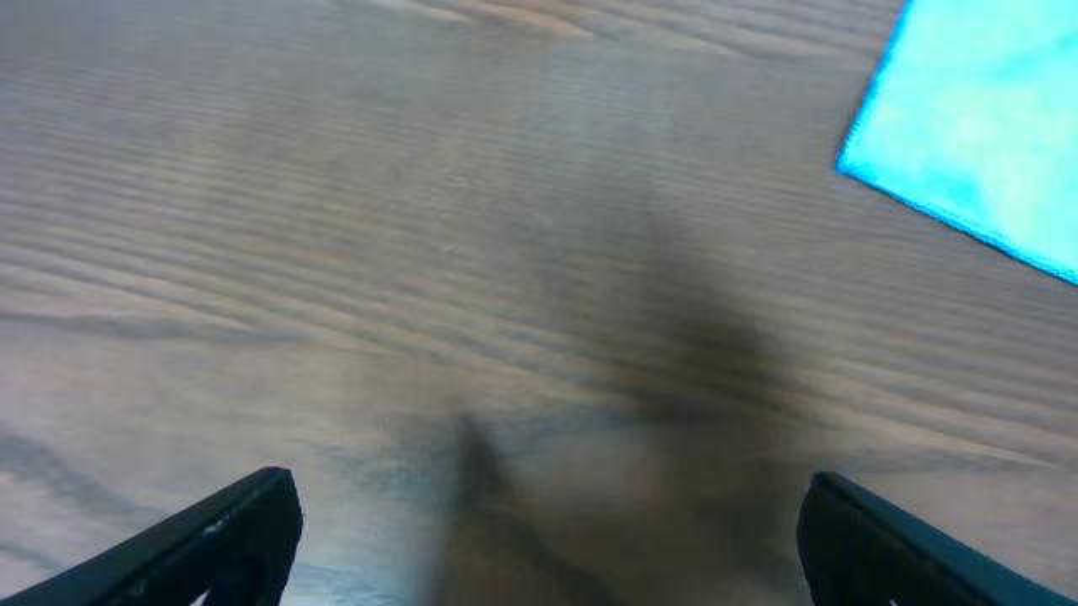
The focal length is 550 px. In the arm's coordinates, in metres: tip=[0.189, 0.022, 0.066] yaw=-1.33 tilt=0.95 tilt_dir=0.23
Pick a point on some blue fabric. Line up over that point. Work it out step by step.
Blue fabric: at (964, 135)
Going straight down, the gripper lands at: (535, 539)
Error right in the image ≈ 0.189 m
Error up in the image ≈ 0.165 m
Image right, in the arm's axes = (cos(yaw), sin(yaw)) = (cos(-1.33), sin(-1.33)) = (0.238, -0.971)
Image up, in the arm's axes = (-sin(yaw), cos(yaw)) = (0.971, 0.238)
Move = error right * image right + error up * image up = 0.189 * (0.238, -0.971) + 0.165 * (0.971, 0.238) = (0.205, -0.144) m
Goal = tip + move = (0.189, 0.022) + (0.205, -0.144) = (0.394, -0.122) m
Length of the move = sqrt(0.205^2 + (-0.144)^2) = 0.251 m
Lined up to begin with (within 0.02 m)? 0.251 >= 0.02, so no
